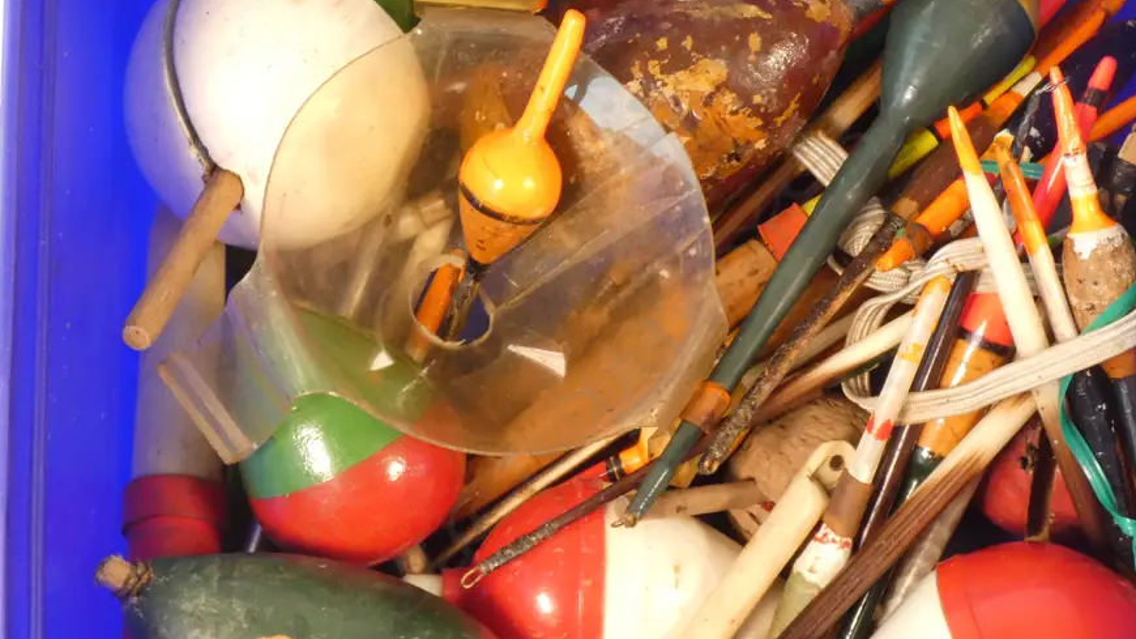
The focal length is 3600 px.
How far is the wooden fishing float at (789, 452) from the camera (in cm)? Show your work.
Edges: (734, 480), (845, 399)
Real size ≈ 2.5 cm
Size in the image = √((845 − 734)² + (480 − 399)²) = 137 px
Distance from the camera = focal length × real size ÷ size in the image = 3600 × 2.5 ÷ 137 = 65.7 cm
